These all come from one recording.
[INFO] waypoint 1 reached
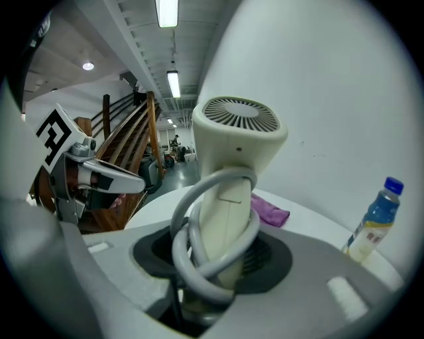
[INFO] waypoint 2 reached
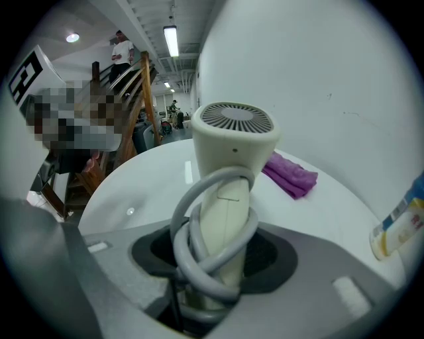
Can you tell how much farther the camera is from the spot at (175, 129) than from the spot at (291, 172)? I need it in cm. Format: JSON {"answer_cm": 371}
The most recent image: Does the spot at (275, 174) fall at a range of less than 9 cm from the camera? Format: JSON {"answer": false}
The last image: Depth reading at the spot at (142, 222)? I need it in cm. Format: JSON {"answer_cm": 12}
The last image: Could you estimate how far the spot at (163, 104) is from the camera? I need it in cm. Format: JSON {"answer_cm": 345}
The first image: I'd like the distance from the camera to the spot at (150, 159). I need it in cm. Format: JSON {"answer_cm": 195}
